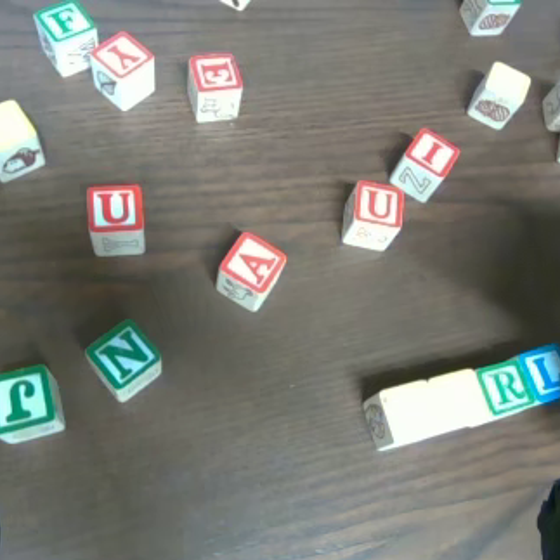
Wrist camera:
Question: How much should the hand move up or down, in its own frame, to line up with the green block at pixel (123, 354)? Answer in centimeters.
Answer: down by 7.4 cm

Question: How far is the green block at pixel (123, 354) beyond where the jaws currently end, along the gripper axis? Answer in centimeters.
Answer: 18.0 cm

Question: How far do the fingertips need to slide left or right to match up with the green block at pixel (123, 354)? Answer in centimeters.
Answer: left by 7.1 cm

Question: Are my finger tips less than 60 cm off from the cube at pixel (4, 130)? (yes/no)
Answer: yes

